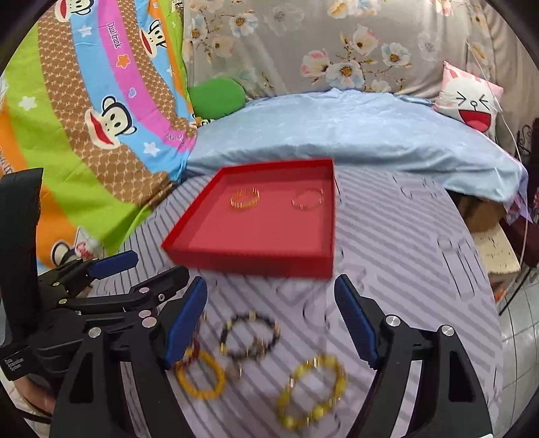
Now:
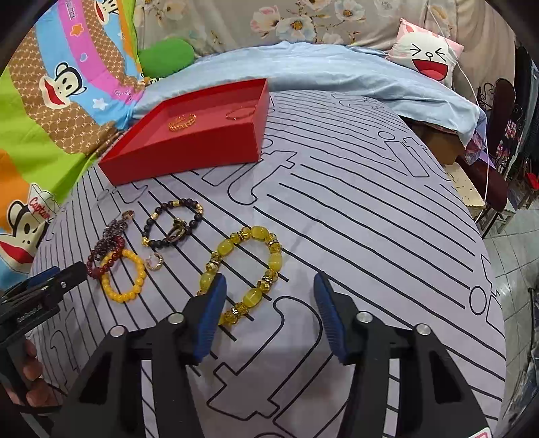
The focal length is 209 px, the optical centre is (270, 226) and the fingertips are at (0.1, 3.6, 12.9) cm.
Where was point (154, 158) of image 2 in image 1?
[225, 259]
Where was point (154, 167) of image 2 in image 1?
[224, 265]
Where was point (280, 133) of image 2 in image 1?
[350, 243]
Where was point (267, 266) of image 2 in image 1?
[333, 389]
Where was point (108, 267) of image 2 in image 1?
[185, 366]
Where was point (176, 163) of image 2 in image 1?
[249, 270]
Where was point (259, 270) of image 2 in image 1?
[326, 391]
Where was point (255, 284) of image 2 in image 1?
[322, 403]
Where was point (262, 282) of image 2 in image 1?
[328, 402]
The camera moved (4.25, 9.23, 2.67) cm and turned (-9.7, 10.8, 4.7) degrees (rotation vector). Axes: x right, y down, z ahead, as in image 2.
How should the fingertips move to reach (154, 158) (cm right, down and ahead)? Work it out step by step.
In image 1: (225, 259)
Lens distortion: too large to triangulate
Estimated depth ≈ 21.8 cm
Right of the camera ≈ -14.3 cm
Down from the camera ≈ -8.4 cm
Offset = (right, down, depth) - fingertips = (-14.3, -8.4, 21.8) - (0.1, 3.6, 12.9) = (-14.4, -12.0, 8.9) cm
If I closed now, would that point be between the fingertips? no
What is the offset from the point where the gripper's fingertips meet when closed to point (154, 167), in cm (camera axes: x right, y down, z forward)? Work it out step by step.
In image 1: (224, 265)
Lens distortion: too large to triangulate
Estimated depth ≈ 23.1 cm
Right of the camera ≈ -14.9 cm
Down from the camera ≈ -7.6 cm
Offset = (right, down, depth) - fingertips = (-14.9, -7.6, 23.1) - (0.1, 3.6, 12.9) = (-15.0, -11.2, 10.2) cm
If I closed now, would that point be between the fingertips? no
